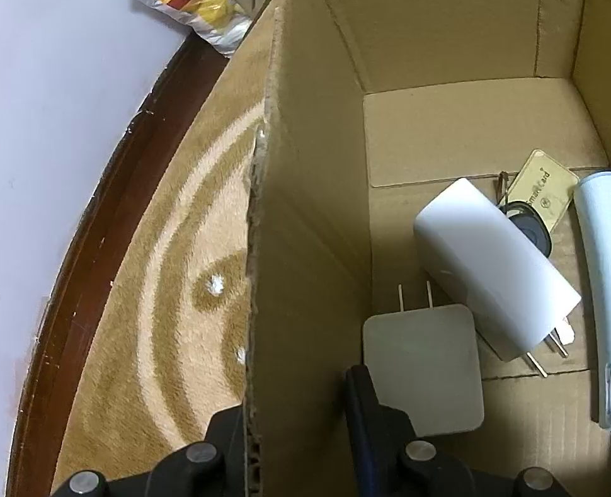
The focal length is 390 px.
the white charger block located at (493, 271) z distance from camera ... 11.7 centimetres
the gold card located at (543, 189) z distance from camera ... 15.5 centimetres
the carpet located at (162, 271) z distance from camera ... 25.3 centimetres
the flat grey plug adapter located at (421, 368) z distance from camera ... 13.6 centimetres
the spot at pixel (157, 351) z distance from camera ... 22.9 centimetres
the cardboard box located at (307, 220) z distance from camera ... 11.0 centimetres
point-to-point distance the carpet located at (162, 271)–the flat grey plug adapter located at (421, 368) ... 18.5 centimetres
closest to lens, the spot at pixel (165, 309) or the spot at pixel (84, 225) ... the spot at pixel (165, 309)
